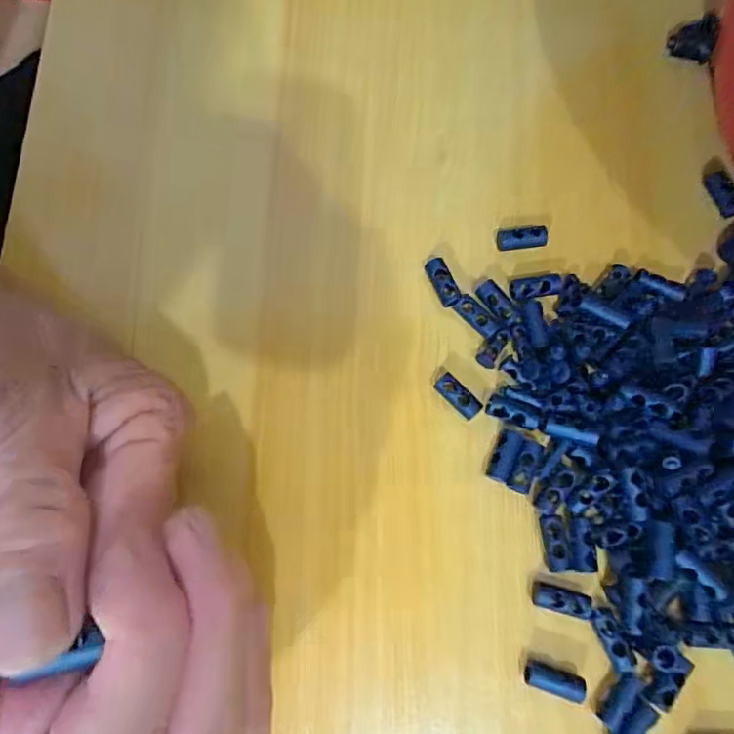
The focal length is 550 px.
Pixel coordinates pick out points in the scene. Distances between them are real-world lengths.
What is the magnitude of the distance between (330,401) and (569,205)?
124 mm

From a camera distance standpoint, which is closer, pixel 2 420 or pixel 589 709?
pixel 2 420

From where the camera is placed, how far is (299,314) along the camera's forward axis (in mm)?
206

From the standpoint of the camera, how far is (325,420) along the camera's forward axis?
19.7 centimetres

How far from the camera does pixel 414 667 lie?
181mm

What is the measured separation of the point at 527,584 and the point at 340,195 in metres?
0.158

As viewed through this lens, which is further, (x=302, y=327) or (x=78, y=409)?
(x=302, y=327)

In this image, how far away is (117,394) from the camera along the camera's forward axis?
0.143 m

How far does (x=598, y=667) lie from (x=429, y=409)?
101mm

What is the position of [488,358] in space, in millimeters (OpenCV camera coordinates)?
(45, -3, 202)

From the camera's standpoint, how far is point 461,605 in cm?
18.4

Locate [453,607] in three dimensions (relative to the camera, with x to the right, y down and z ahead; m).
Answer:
(0.029, 0.081, 0.184)

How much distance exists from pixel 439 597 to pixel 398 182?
15.5cm

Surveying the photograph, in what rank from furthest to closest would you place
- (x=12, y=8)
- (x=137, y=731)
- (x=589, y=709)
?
(x=12, y=8) → (x=589, y=709) → (x=137, y=731)

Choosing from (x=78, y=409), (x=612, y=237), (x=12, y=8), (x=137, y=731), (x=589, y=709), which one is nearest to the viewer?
(x=137, y=731)

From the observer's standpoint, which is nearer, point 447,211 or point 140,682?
point 140,682

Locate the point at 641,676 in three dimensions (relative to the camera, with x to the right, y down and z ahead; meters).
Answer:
(0.088, 0.099, 0.175)

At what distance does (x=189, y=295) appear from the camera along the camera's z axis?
0.680ft

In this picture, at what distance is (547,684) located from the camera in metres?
0.174

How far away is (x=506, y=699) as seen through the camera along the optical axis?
18.0cm

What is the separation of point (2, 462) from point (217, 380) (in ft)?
0.303

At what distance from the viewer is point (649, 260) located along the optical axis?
214mm

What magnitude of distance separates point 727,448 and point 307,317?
153 mm
